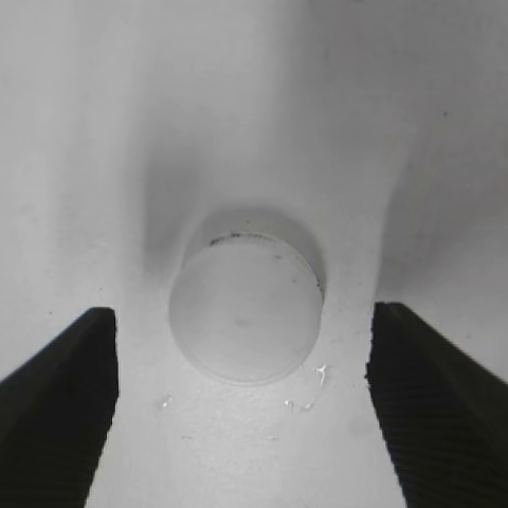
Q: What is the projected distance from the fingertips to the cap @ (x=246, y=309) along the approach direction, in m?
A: Approx. 0.024 metres.
